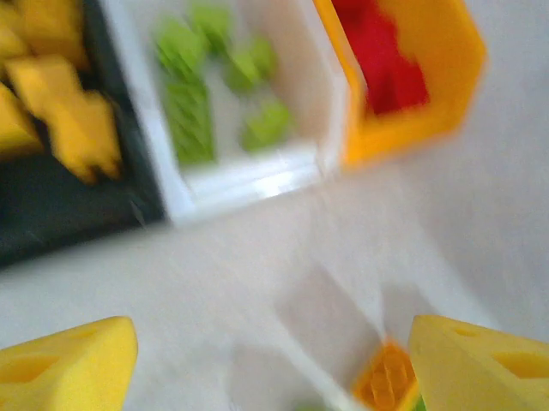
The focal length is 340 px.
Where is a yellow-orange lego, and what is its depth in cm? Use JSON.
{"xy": [386, 387], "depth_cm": 22.2}
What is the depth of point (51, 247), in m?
0.182
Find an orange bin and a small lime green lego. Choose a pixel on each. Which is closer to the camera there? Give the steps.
Orange bin: pixel (439, 36), depth ≈ 26.0 cm
Small lime green lego: pixel (266, 130), depth ≈ 23.0 cm
Compare the depths: 23.0 < 26.0
Closer to the camera: small lime green lego
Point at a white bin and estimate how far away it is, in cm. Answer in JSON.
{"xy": [310, 83], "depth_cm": 22.4}
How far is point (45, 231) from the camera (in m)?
0.176
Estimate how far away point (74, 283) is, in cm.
21.2
